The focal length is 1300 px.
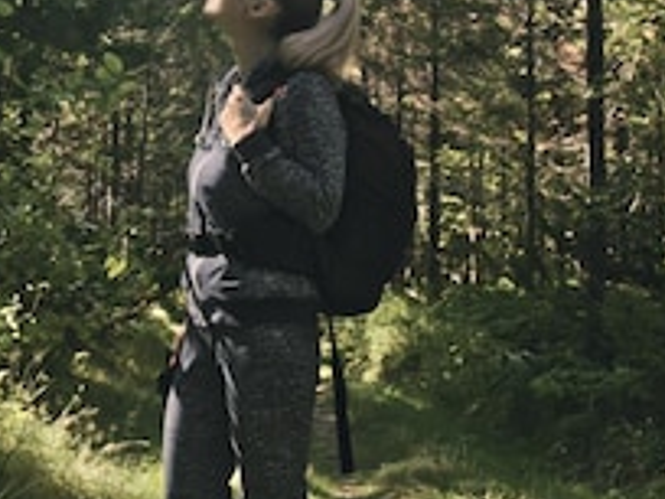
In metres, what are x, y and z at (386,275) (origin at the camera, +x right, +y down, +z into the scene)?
(0.14, 0.07, 3.64)

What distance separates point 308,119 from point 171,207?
30.6m

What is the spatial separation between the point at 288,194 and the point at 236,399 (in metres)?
0.61

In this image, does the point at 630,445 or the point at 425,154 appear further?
the point at 425,154

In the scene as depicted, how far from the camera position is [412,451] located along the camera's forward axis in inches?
401

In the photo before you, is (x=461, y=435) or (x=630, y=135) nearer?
(x=461, y=435)

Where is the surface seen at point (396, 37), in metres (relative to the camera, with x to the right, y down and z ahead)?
(1.24, -4.21, 25.75)

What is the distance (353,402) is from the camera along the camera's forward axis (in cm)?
1363

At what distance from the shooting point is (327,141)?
3.50 m

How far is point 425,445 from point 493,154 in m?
14.6

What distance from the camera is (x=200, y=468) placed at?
147 inches

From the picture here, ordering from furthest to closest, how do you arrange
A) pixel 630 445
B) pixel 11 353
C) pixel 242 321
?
pixel 630 445 → pixel 11 353 → pixel 242 321

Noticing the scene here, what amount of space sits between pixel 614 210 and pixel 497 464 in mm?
3432

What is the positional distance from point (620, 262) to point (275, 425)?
29.7ft

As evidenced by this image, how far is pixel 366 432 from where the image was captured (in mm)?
11522

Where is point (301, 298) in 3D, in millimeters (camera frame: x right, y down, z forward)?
(-88, 130, 3540)

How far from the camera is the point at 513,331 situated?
1340 cm

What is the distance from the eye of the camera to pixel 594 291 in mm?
12441

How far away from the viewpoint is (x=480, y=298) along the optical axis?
16410mm

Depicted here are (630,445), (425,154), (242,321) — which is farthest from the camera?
(425,154)

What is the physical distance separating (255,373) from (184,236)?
0.61 meters

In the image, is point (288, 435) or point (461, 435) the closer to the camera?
point (288, 435)

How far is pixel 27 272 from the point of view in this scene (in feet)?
16.0
